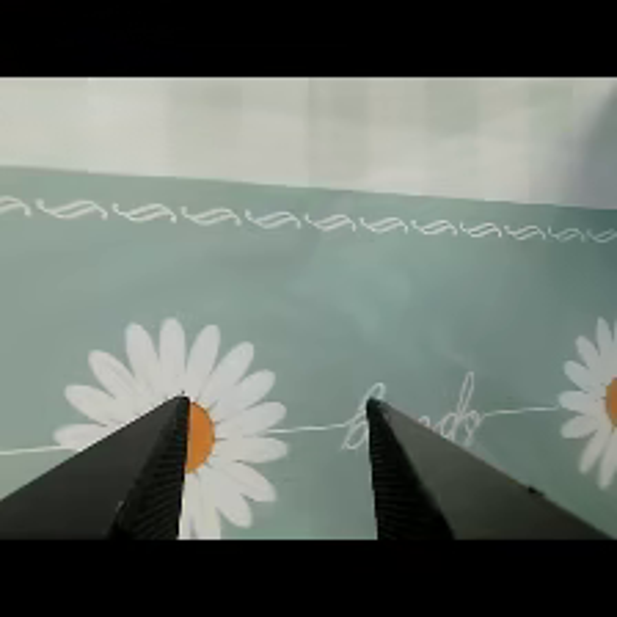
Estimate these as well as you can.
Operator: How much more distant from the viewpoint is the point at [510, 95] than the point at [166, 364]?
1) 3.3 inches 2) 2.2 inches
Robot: 1)
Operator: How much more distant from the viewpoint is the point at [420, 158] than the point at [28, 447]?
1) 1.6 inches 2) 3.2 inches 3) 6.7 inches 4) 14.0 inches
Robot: 2)
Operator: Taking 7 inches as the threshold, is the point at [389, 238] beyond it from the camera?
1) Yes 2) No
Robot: 1)
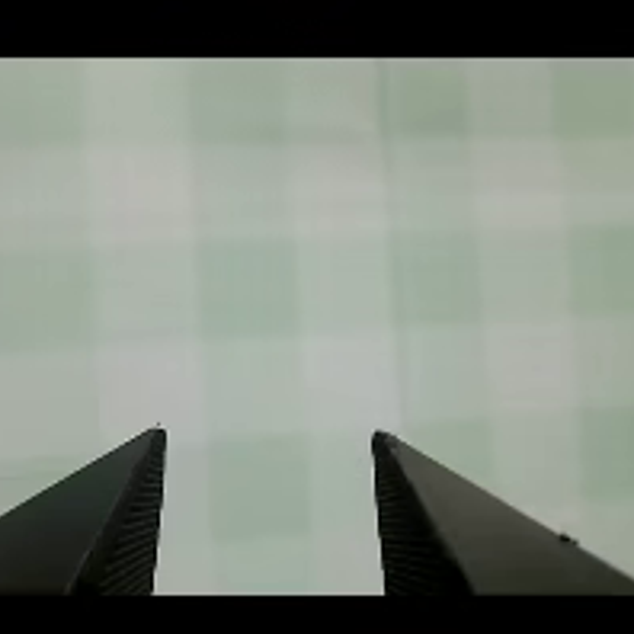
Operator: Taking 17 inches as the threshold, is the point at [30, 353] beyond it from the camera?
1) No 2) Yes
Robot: 1)
